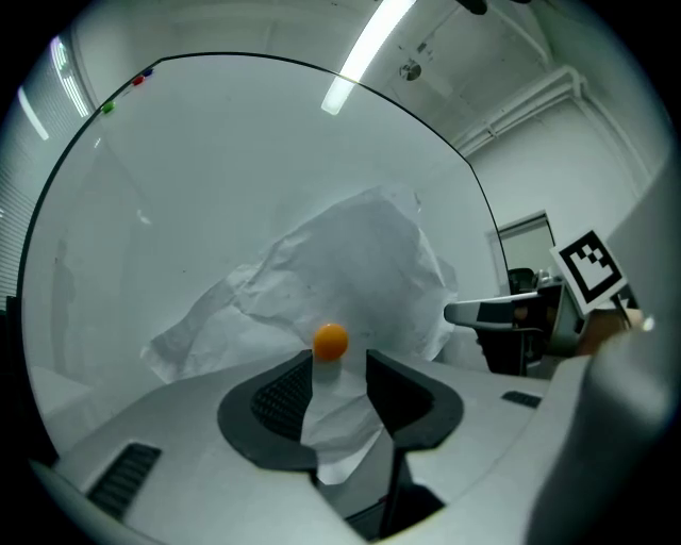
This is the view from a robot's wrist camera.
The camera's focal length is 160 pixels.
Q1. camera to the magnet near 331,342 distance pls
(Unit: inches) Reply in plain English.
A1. In camera coordinates, the magnet near 331,342 has a depth of 4.8 inches.

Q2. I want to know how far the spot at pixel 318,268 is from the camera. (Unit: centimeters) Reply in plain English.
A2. In this image, the depth of the spot at pixel 318,268 is roughly 13.7 centimeters.

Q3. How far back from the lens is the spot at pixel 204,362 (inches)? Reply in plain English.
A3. The spot at pixel 204,362 has a depth from the camera of 3.4 inches.

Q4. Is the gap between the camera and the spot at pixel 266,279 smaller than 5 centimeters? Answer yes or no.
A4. no

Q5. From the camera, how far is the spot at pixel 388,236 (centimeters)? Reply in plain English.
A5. In camera coordinates, the spot at pixel 388,236 has a depth of 17.0 centimeters.

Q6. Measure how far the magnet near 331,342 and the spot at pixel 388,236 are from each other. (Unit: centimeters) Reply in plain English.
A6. A string stretched from the magnet near 331,342 to the spot at pixel 388,236 would measure 12.3 centimeters.

